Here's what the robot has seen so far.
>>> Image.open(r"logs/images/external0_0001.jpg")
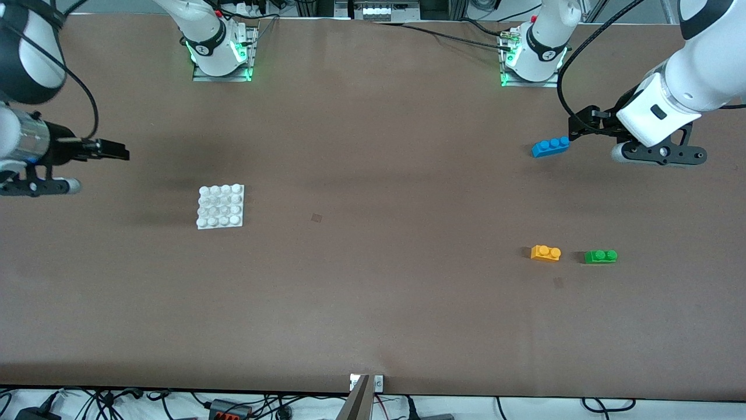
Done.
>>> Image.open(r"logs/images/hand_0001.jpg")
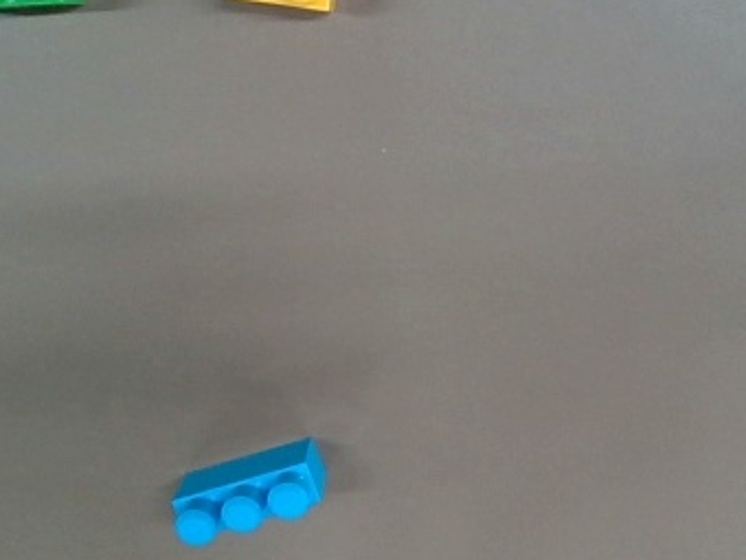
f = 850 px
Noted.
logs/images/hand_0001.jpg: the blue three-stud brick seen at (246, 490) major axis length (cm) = 10.1
